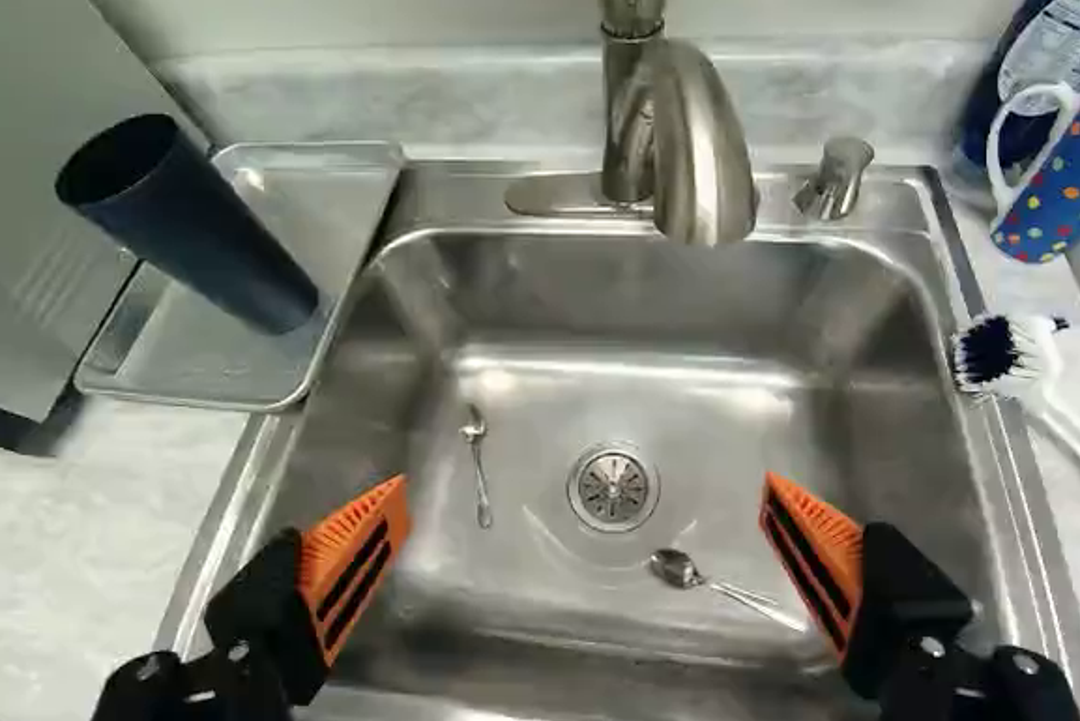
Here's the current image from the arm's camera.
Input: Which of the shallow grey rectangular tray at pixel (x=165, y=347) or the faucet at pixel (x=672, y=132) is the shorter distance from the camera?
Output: The faucet, by the look of it.
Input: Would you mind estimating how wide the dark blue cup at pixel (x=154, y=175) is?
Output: Best guess: 8.0 cm.
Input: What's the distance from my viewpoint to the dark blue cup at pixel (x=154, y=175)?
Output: Depth: 27.6 cm.
